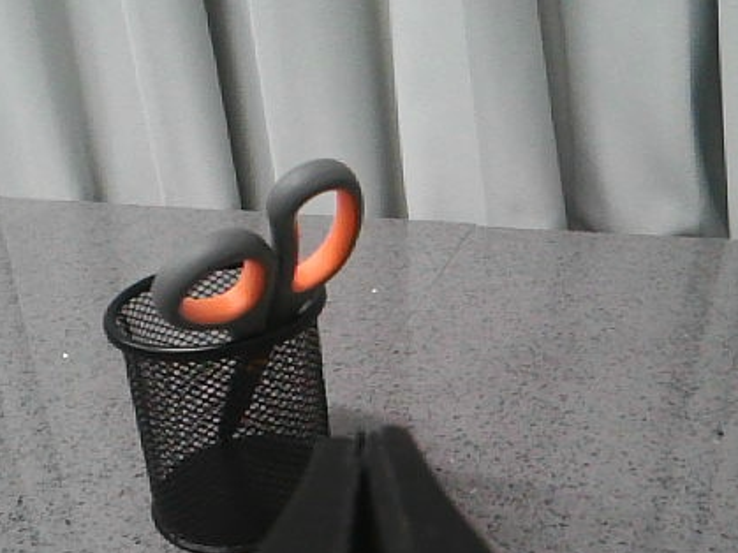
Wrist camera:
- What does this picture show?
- A pair of scissors with dark grey and orange handles stands in a black mesh holder on a speckled grey surface.
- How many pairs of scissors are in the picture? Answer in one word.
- One
- Which of the scissors at (x=272, y=249) and point (x=367, y=370) is at the front, depth-wise?
- the scissors at (x=272, y=249)
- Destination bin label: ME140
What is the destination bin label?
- ME140
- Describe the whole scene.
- A black mesh cup holding scissors with grey and orange handles sits on a speckled grey surface. Pale curtains hang in folds behind it. A blurry dark gripper shows at the bottom edge of the photo.
